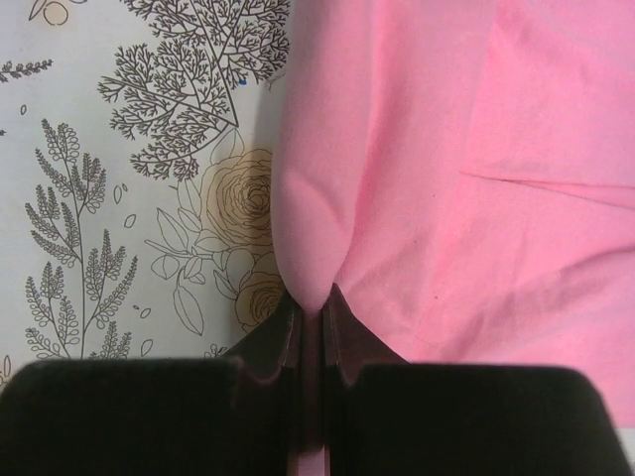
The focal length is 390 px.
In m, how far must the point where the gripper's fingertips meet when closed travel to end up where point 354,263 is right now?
0.019

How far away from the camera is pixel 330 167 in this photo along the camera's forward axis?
0.132m

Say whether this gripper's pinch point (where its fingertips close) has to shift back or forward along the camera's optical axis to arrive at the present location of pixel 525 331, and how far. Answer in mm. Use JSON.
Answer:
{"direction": "forward", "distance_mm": 26}

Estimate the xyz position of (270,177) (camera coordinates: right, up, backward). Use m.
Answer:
(-0.018, 0.025, -0.149)

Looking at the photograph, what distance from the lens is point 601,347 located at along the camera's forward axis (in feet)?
0.604

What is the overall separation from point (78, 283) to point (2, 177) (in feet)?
0.141

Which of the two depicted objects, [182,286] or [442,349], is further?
[442,349]

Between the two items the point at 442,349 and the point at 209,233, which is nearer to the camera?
the point at 209,233

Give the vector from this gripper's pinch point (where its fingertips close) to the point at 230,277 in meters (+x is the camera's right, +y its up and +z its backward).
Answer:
(-0.032, 0.006, -0.001)

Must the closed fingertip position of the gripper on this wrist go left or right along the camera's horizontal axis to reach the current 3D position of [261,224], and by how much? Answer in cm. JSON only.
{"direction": "left", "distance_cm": 2.0}

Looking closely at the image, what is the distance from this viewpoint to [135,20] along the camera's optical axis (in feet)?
0.437

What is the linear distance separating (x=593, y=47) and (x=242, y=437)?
0.668 feet

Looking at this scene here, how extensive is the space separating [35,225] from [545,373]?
0.509ft

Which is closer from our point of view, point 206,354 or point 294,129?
point 294,129

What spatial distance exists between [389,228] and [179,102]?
9.0 cm

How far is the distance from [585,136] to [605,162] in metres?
0.016

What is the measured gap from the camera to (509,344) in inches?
6.86

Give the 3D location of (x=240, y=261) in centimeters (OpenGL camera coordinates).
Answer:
(-3.0, -0.7, -15.0)

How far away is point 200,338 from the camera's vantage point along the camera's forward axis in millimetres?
150

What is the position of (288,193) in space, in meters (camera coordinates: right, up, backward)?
(-0.010, 0.016, -0.126)

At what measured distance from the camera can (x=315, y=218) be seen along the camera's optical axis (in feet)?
0.423

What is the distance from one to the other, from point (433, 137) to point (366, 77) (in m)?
0.035

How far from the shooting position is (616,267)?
0.181m

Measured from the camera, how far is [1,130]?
0.421ft

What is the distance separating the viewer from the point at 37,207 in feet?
0.436
